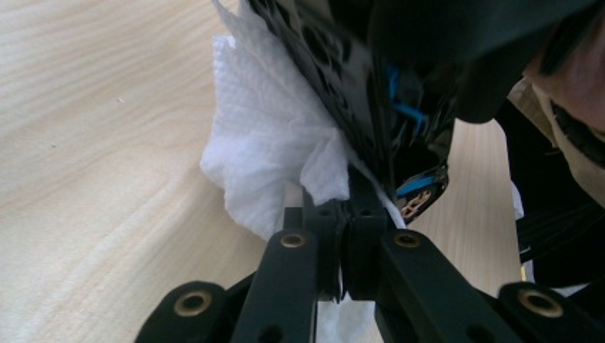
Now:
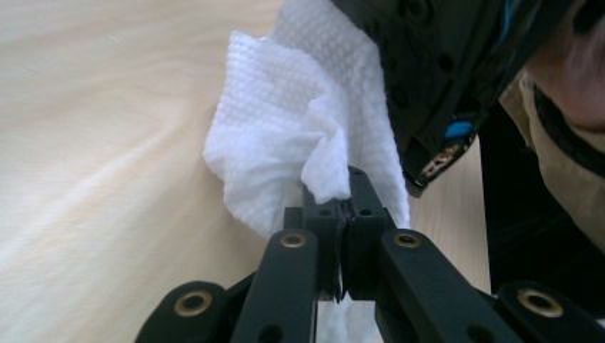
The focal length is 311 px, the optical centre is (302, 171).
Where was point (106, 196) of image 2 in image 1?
[121, 256]
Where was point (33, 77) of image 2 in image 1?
[52, 151]
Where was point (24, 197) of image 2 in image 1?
[49, 267]
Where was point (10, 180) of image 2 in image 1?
[37, 253]
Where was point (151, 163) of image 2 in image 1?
[161, 217]
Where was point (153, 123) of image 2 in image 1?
[161, 177]
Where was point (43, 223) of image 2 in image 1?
[66, 290]
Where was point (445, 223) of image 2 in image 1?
[468, 236]
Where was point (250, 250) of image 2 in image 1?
hidden
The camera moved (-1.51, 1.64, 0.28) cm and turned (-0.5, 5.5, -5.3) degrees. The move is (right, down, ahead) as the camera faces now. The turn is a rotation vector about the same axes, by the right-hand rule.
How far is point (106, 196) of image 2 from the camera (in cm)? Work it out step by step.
In image 1: (121, 256)
Lens distortion: small
With the camera's turn undone = (121, 256) rotated by (0.5, -5.5, 5.3) degrees = (71, 239)
Disparity in y = 239 - 196 = 43 px
Pixels from centre = 239 - 171 = 68 px
Depth = (focal length * move down - pixels from centre * move ahead) / disparity = (311 * 1.64 - 68 * 0.28) / 43 = (510.04 - 19.04) / 43 = 491 / 43 = 11.4 cm
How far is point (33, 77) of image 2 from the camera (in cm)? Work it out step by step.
In image 1: (52, 151)
Lens distortion: small
With the camera's turn undone = (52, 151) rotated by (0.5, -5.5, 5.3) degrees = (2, 120)
Disparity in y = 120 - 77 = 43 px
Pixels from centre = 120 - 171 = -51 px
Depth = (focal length * move down - pixels from centre * move ahead) / disparity = (311 * 1.64 - (-51) * 0.28) / 43 = (510.04 - (-14.28)) / 43 = 524.32 / 43 = 12.2 cm
